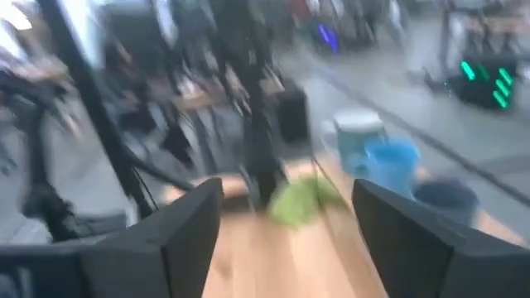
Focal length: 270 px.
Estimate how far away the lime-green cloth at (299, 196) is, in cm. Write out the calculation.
Physical size ≈ 10.8 cm
Edges: (292, 182), (312, 218)
Apparent size = √((312 - 292)² + (218 - 182)²) = 41 px
Depth = focal length × physical size / apparent size = 270 × 10.8 / 41 = 71.1 cm
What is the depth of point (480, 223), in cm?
42.9
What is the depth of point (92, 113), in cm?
59.9
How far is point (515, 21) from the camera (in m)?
2.83
